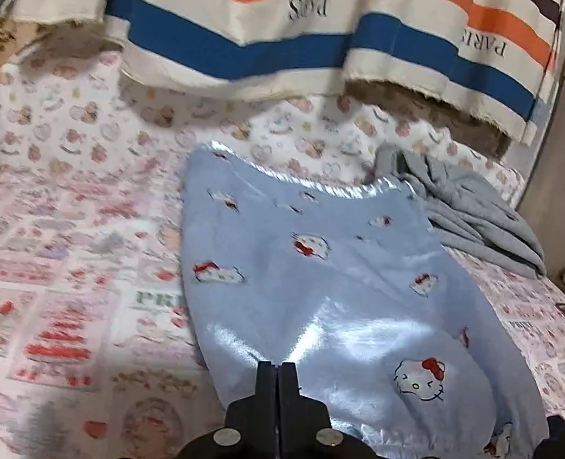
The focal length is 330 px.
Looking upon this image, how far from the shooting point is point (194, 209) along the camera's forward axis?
255 millimetres

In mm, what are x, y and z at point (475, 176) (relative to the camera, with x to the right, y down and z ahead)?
(370, -115, 563)

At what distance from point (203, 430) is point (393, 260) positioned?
0.233 meters

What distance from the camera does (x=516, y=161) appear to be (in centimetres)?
68.0

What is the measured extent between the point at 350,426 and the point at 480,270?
0.371 meters

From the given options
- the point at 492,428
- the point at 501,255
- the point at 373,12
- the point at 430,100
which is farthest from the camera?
the point at 430,100

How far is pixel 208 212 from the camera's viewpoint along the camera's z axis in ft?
0.835

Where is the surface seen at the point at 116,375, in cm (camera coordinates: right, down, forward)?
(-8.1, 6.8, 13.6)

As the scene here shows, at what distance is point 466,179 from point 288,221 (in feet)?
1.370

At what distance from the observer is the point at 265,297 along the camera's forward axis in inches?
7.00

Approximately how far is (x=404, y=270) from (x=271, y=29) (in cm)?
34.7

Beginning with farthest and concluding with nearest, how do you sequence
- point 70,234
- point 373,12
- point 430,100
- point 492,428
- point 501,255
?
point 430,100
point 501,255
point 373,12
point 70,234
point 492,428

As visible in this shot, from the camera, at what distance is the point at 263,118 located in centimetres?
53.1

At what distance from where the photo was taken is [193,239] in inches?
8.72

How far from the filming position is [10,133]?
1.383 ft

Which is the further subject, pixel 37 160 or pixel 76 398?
pixel 37 160

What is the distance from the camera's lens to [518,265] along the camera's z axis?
1.440ft

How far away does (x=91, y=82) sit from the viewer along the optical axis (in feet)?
1.420

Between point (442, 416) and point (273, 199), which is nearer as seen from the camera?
point (442, 416)

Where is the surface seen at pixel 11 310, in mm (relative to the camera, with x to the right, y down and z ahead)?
(-165, 41, 148)

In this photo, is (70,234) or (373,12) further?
(373,12)

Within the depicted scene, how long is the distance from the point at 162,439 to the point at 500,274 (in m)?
0.471

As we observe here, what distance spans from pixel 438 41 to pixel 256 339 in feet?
1.803
